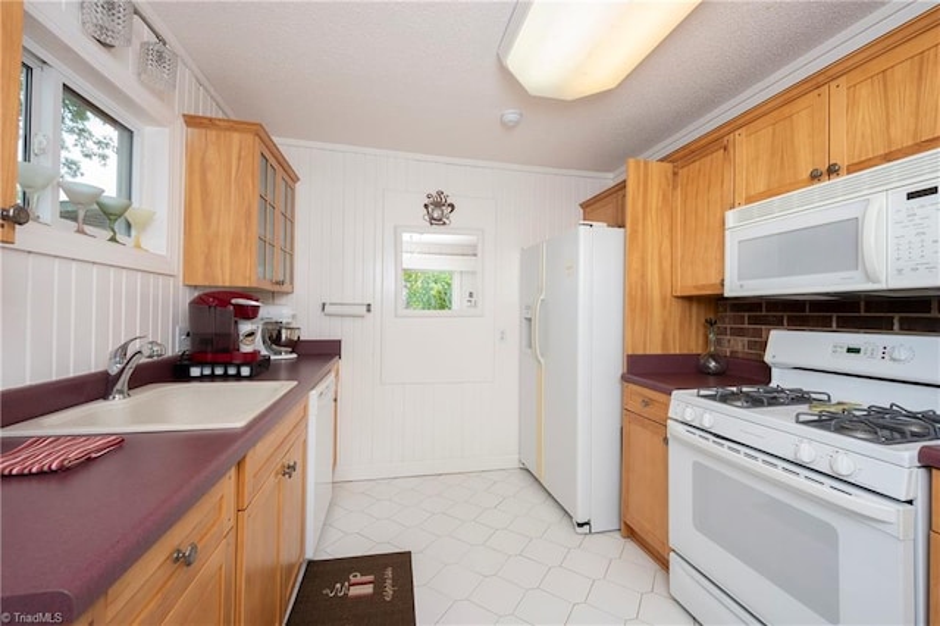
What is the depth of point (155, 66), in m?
1.551
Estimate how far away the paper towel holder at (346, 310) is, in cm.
280.7
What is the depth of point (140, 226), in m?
1.617
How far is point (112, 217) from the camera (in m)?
1.448
